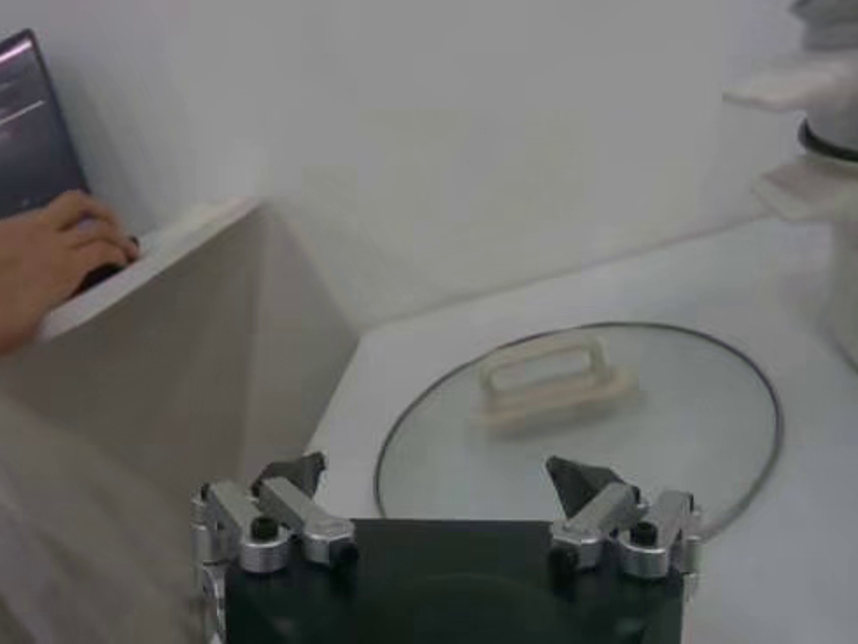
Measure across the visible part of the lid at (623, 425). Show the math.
Actual span ≈ 27.5 cm
Edge pixels: (403, 413), (781, 434)
Apparent span = √((781 - 403)² + (434 - 413)²) = 379 px
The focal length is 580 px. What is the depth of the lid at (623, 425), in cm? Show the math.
Distance from the camera = focal length × actual span / apparent span = 580 × 27.5 / 379 = 42.1 cm
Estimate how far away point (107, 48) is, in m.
0.635
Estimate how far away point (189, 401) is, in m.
0.824
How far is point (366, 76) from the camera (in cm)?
60.4
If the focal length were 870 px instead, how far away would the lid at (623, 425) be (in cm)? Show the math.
Distance from the camera = focal length × actual span / apparent span = 870 × 27.5 / 379 = 63.1 cm
